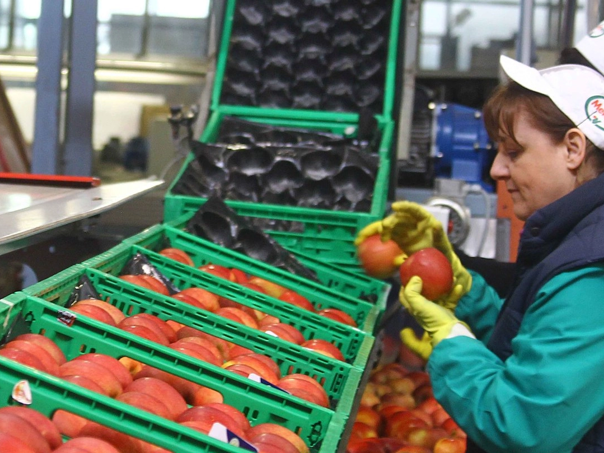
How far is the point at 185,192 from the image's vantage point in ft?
12.1

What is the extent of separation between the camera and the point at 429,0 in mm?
10590

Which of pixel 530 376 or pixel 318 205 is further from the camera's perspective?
pixel 318 205

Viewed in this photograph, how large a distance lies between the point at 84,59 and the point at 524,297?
13.2ft

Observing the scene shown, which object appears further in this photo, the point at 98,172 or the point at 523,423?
the point at 98,172

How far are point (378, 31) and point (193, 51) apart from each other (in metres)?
8.17

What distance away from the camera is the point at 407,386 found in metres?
3.33

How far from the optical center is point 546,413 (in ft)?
5.26

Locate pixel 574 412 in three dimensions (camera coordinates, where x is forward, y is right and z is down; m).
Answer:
(1.61, 0.56, 0.39)

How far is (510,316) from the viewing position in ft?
6.16

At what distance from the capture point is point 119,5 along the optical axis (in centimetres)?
1249

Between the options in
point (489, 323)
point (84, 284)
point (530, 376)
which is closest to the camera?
point (530, 376)

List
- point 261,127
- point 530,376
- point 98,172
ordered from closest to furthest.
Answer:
point 530,376
point 261,127
point 98,172

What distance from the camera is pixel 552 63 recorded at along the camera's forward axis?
16.9ft

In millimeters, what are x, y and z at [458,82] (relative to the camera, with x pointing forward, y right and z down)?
(9187, 1850, -1712)

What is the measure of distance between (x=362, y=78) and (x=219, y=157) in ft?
4.56

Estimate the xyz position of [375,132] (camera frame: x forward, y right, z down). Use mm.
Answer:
(4412, 418, -537)

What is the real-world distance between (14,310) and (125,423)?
0.51m

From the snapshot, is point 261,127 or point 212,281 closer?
point 212,281

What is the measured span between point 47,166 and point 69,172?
0.54ft

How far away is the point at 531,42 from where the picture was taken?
5.28 m

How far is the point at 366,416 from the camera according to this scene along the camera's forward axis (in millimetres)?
2902

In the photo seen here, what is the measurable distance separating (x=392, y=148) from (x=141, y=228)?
190 cm
